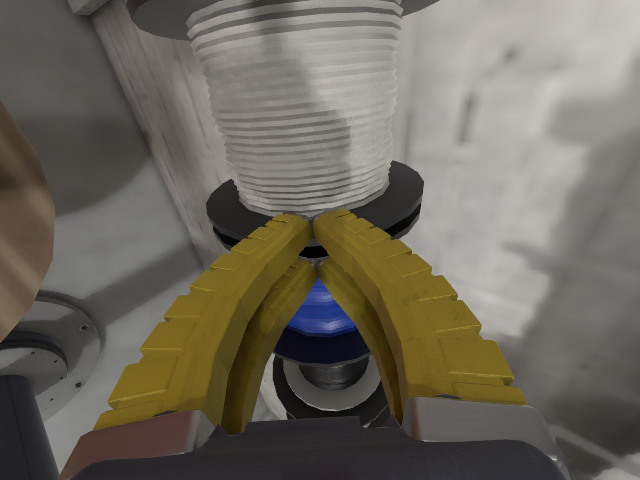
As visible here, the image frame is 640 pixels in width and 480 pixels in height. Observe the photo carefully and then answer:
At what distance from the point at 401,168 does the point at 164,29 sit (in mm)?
267

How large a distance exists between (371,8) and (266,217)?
0.560 ft

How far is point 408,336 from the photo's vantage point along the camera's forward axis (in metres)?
0.068

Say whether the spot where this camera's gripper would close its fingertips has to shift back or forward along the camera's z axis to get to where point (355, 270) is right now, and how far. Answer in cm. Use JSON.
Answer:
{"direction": "back", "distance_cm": 4.5}

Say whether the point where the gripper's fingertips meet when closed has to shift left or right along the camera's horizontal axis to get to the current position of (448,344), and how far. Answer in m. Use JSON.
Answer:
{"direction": "right", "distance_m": 0.035}

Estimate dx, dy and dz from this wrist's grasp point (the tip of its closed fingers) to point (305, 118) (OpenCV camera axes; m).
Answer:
(-0.008, -0.092, 0.035)

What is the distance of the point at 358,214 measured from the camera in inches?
8.72

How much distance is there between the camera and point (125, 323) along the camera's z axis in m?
1.100

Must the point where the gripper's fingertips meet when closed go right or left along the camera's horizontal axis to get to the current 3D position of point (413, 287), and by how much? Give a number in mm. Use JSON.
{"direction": "right", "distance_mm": 33}

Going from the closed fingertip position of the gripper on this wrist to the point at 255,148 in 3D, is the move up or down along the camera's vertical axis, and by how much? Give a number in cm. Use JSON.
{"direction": "up", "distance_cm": 7.9}

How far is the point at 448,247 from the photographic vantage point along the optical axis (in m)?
0.453

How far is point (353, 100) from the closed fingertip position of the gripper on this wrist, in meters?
0.116

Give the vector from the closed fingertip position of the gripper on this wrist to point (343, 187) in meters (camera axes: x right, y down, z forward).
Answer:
(0.023, -0.050, 0.071)

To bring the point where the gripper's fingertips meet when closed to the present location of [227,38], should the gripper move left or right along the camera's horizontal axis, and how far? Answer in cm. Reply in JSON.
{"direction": "left", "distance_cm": 5.8}

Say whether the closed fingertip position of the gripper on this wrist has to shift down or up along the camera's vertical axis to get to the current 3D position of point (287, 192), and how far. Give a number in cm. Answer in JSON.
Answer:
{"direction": "up", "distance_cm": 4.4}

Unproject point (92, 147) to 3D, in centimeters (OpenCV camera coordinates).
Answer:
(-79.4, -32.3, 86.5)

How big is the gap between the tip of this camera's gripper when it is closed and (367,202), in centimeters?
11.1

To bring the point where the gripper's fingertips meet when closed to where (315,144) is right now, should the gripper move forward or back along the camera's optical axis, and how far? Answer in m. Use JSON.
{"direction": "forward", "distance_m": 0.049}

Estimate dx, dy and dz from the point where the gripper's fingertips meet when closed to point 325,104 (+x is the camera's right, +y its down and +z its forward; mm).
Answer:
(7, -100, 30)

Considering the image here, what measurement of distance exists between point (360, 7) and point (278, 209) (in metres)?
0.154
